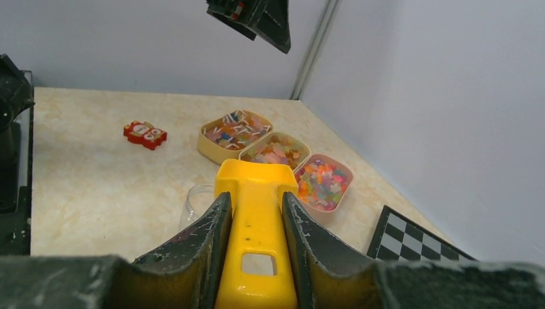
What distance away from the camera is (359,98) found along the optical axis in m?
0.849

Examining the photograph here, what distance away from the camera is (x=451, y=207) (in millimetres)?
669

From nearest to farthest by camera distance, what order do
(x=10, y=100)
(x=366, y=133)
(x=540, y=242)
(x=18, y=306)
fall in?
1. (x=18, y=306)
2. (x=10, y=100)
3. (x=540, y=242)
4. (x=366, y=133)

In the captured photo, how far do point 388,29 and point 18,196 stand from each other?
81.9 cm

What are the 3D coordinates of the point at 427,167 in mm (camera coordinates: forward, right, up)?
(708, 357, -31)

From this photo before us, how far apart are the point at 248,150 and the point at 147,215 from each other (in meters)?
0.227

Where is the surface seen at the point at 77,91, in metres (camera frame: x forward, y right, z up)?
(0.641, -0.416, 0.134)

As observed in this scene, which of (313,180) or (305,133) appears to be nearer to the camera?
(313,180)

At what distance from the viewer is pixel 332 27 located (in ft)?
2.993

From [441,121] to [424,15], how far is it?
9.61 inches

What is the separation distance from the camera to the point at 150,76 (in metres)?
0.775

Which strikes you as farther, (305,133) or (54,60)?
(305,133)

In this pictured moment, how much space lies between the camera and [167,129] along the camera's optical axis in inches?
25.09

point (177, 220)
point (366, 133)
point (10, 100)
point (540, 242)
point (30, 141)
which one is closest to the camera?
point (10, 100)

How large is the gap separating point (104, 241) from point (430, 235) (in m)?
0.568

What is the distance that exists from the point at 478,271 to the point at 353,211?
1.985 feet

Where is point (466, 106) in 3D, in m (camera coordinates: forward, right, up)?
(0.636, 0.401, 0.099)

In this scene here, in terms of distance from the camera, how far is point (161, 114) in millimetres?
678

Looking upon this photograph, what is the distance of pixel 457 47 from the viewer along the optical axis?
2.110 feet

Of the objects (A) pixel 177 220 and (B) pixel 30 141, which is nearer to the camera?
(A) pixel 177 220

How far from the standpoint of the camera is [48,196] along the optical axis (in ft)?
1.367

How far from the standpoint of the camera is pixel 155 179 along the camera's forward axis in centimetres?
50.9

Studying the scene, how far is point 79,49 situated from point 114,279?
0.787 m
